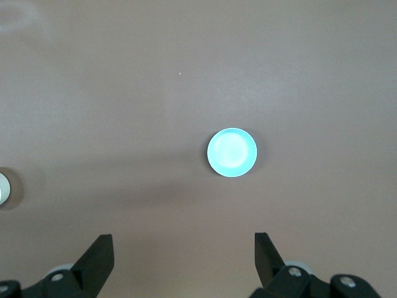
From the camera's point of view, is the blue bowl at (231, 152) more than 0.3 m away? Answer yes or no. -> yes
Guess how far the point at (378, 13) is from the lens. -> 0.568 m
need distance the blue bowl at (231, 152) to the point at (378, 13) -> 0.478 m
